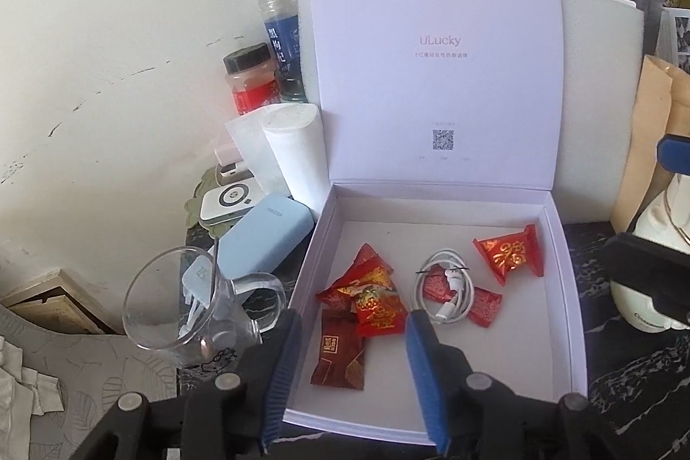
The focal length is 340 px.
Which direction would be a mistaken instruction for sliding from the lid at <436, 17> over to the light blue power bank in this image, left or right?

right

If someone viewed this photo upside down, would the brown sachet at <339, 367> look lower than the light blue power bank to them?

no

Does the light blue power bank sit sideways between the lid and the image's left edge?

yes

